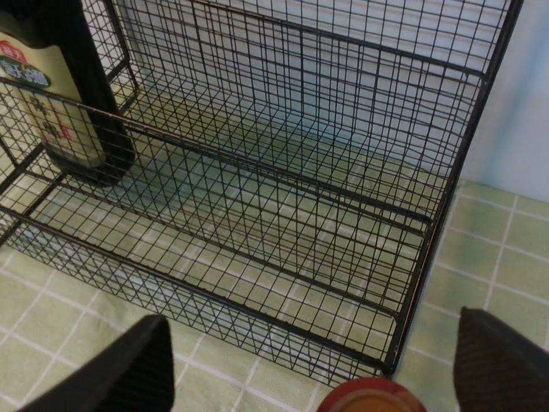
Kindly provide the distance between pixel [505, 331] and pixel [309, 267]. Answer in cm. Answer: 35.5
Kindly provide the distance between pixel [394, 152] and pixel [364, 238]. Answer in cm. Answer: 9.7
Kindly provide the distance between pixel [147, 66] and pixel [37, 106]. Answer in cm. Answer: 19.5
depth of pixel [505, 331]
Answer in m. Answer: 0.099
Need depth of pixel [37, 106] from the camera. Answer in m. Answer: 0.385
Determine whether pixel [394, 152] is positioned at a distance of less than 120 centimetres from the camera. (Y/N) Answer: Y
